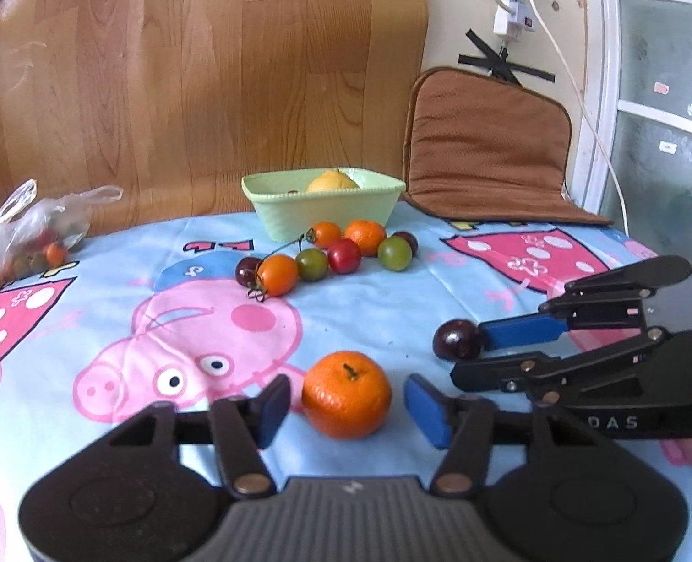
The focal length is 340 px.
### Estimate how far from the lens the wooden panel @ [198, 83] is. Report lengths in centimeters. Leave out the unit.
39.0

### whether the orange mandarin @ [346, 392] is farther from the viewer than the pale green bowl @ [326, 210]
no

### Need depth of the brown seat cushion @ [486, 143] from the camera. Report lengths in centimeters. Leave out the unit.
52.4

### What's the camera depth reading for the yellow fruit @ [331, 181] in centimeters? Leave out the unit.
36.4

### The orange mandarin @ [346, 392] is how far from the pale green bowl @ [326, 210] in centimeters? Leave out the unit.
23.5

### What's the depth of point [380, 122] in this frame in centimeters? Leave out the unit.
49.5

